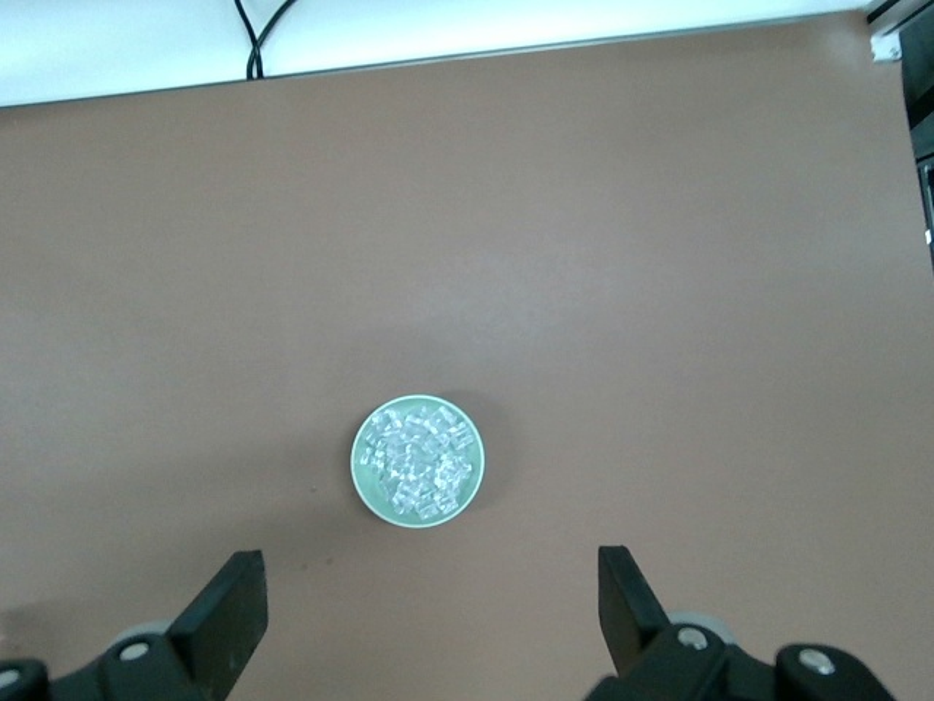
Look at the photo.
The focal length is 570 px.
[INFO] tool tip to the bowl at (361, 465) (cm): 43.1
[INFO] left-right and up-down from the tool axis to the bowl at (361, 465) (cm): 9.7 left / 10.3 down
